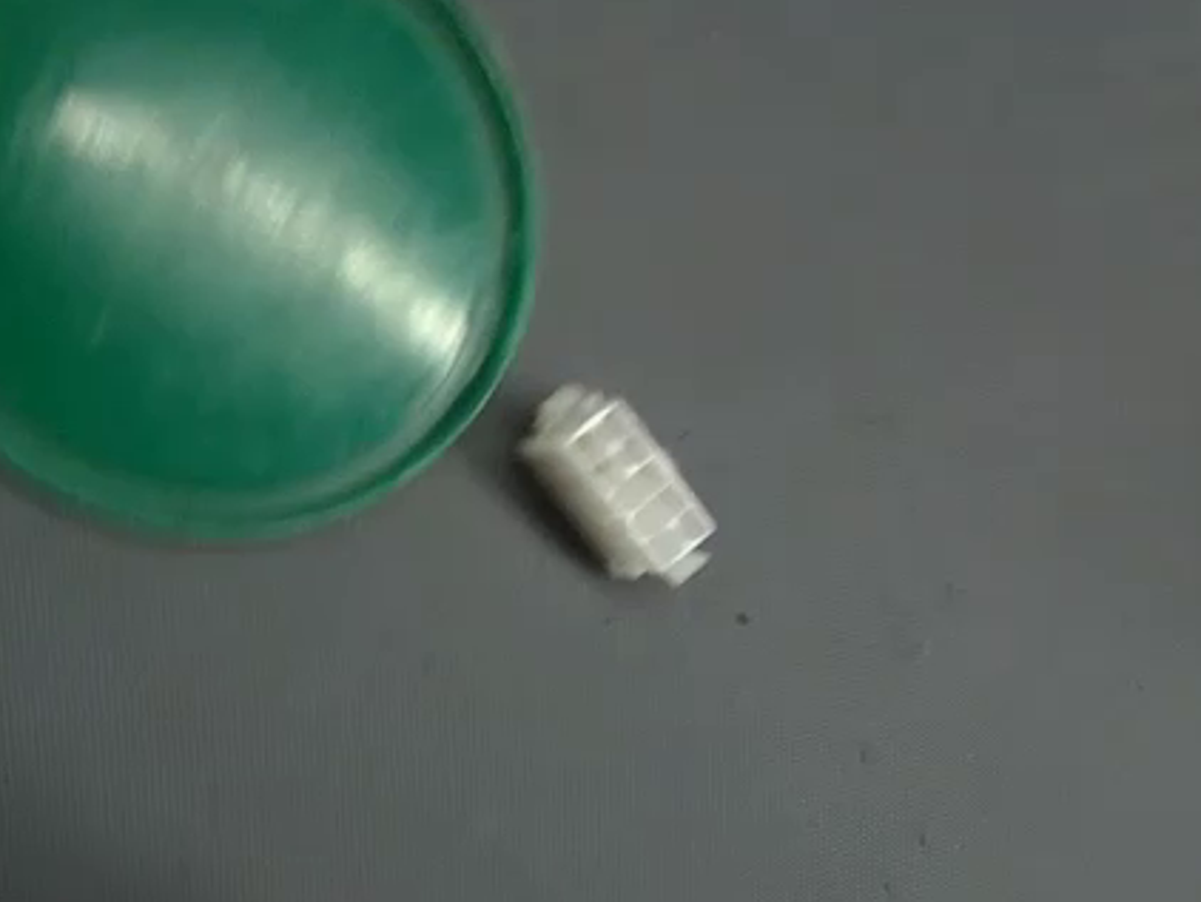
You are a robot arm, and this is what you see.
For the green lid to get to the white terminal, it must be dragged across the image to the right.
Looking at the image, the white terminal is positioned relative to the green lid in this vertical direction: down.
